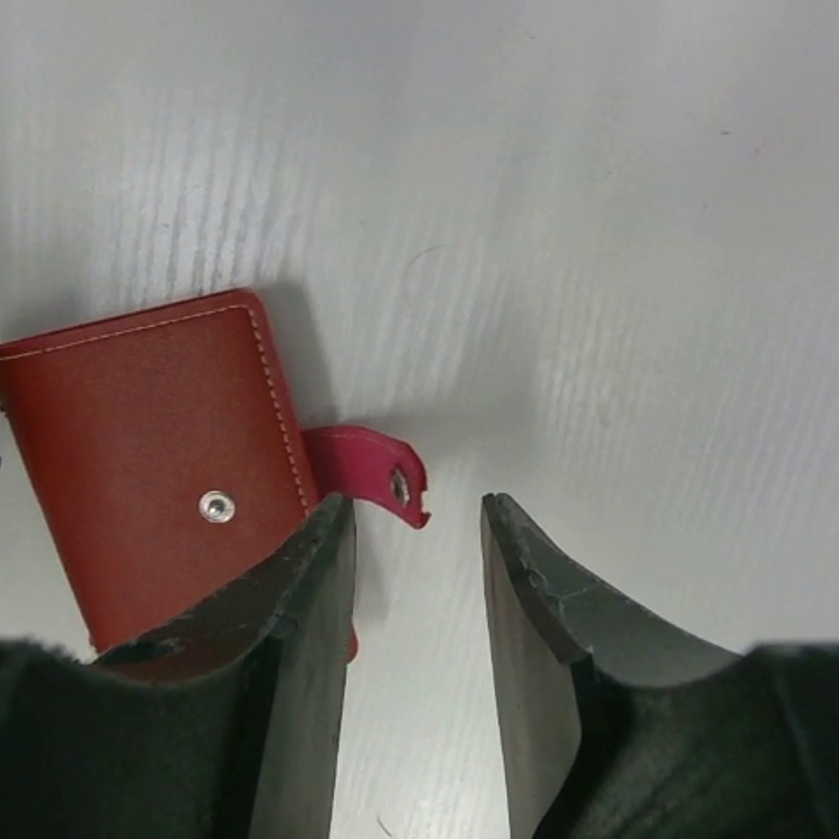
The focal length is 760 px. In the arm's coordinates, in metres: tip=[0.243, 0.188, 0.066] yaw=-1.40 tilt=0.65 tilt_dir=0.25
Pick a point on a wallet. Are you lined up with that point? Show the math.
Wallet: pixel (179, 467)
Spot straight below the gripper: (431, 431)
Error right in the picture ≈ -0.064 m
Error up in the picture ≈ -0.005 m
Picture right, in the arm's axes = (cos(yaw), sin(yaw)) = (cos(-1.40), sin(-1.40)) = (0.170, -0.985)
Picture up, in the arm's axes = (-sin(yaw), cos(yaw)) = (0.985, 0.170)
Move = error right × picture right + error up × picture up = -0.064 × (0.170, -0.985) + (-0.005) × (0.985, 0.170) = (-0.016, 0.062) m
Target = tip + move = (0.243, 0.188) + (-0.016, 0.062) = (0.227, 0.250) m
Length of the move = √((-0.016)² + 0.062²) = 0.064 m
Lined up (within 0.02 m)? 0.064 ≥ 0.02, so no
